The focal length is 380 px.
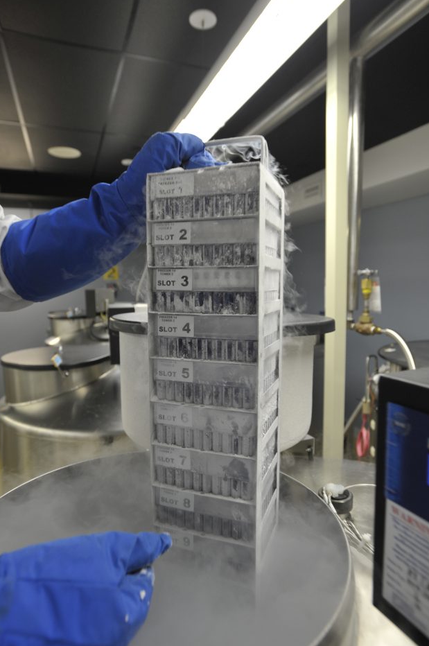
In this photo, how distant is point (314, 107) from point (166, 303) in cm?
209

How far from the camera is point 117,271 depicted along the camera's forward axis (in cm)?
238

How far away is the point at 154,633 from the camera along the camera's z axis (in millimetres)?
392

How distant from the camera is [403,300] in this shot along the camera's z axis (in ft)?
5.35

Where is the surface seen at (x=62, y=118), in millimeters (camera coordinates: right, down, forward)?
(-1013, -1365, 2519)

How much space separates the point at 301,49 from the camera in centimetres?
171

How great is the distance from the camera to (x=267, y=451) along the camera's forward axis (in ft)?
1.72

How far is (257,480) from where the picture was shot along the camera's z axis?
0.46m

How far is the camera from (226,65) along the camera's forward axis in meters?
1.44

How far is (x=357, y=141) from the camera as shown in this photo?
129 cm

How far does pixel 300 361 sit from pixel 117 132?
8.71ft

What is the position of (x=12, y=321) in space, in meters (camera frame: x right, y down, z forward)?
(-2.44, -0.01, 4.54)

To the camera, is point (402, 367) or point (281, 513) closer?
point (281, 513)

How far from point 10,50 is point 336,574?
7.62ft

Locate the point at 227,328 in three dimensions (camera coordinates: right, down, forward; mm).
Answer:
(16, 7, 463)

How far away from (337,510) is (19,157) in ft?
12.3

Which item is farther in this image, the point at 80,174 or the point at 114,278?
the point at 80,174

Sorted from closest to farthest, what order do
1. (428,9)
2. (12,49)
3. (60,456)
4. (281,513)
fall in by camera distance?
(281,513), (428,9), (60,456), (12,49)

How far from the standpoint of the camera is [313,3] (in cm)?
110

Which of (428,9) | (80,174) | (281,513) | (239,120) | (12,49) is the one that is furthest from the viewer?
(80,174)

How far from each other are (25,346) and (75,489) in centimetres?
448

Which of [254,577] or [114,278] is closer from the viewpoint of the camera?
[254,577]

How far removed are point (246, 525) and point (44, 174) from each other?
4235 millimetres
